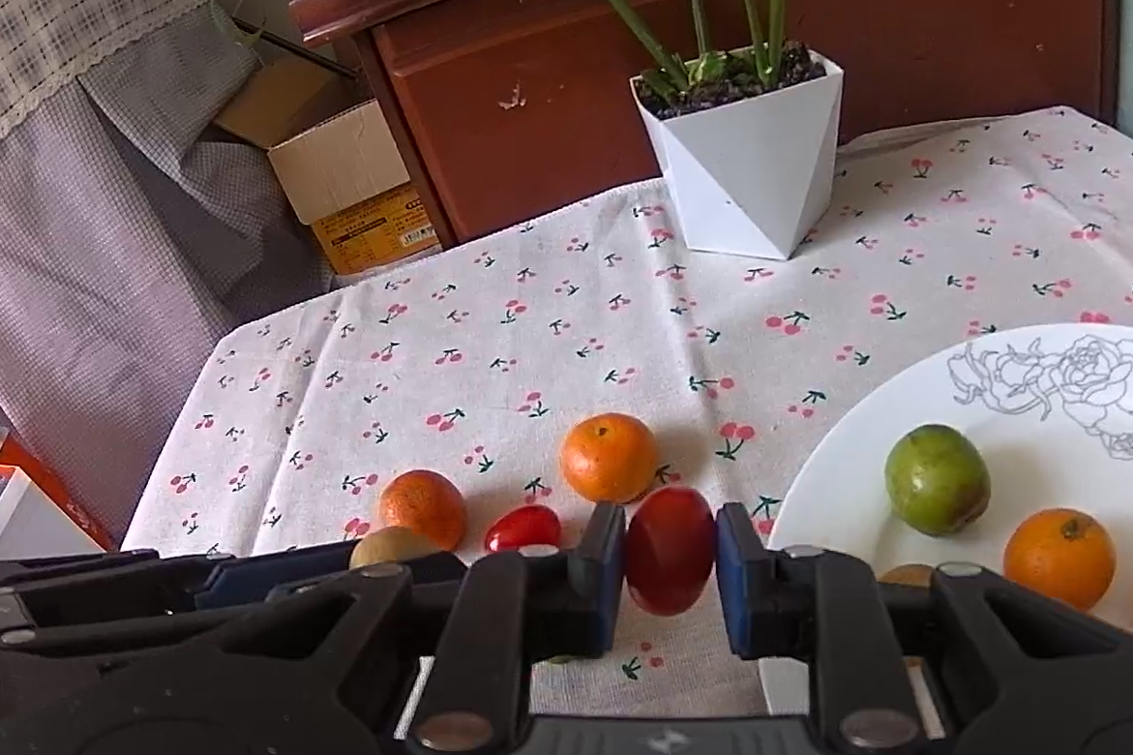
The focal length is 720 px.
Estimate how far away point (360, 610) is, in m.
0.08
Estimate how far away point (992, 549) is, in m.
0.19
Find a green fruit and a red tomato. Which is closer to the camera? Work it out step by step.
Green fruit: pixel (936, 474), depth ~ 18.9 cm
Red tomato: pixel (527, 527), depth ~ 23.2 cm
Depths: 18.9 < 23.2
Closer: green fruit
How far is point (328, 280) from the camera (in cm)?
57.9
